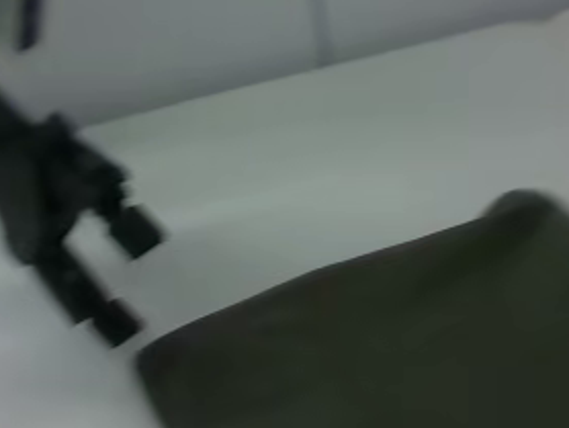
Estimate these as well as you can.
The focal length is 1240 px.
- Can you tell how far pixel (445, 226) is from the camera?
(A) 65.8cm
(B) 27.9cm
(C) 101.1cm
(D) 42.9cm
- A
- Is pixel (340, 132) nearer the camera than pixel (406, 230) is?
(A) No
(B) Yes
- A
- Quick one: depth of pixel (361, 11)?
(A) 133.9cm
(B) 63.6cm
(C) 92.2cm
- C
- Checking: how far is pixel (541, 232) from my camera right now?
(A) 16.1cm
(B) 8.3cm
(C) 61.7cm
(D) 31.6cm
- C
